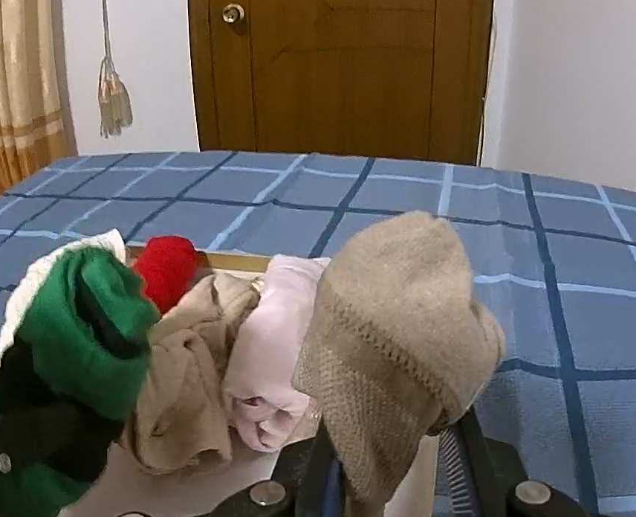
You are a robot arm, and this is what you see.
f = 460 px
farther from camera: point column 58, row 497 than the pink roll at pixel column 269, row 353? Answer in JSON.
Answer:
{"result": false}
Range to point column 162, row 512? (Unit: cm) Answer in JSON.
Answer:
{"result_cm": 20.3}
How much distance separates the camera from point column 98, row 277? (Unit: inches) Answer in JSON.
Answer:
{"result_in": 5.4}
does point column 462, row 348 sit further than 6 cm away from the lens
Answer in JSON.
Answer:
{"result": true}
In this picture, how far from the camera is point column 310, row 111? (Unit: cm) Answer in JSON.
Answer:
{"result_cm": 135.3}
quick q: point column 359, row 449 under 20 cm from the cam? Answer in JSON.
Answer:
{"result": true}
